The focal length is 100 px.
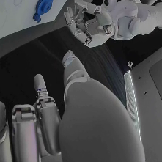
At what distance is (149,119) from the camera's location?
1.424 meters

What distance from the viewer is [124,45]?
2.602 metres

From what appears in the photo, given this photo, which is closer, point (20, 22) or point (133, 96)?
point (20, 22)

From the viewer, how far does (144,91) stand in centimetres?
192.8

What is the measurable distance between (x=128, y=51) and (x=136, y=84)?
31.82 inches

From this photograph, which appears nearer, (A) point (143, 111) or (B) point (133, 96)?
(A) point (143, 111)

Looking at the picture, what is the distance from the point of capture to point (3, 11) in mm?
142

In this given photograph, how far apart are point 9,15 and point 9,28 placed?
3.7cm

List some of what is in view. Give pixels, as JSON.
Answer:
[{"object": "wrists", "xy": [128, 21]}]

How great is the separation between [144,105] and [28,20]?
6.818ft

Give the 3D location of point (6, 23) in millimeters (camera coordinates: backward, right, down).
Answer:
(-177, -167, -114)

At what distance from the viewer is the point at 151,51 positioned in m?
2.563

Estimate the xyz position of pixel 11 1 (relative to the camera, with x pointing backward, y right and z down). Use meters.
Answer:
(-0.145, -0.133, -0.134)

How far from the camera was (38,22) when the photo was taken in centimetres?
26.9

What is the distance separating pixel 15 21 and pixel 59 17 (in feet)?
0.913

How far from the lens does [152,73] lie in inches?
82.59

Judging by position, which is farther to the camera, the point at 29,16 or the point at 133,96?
the point at 133,96

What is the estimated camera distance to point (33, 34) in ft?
1.178
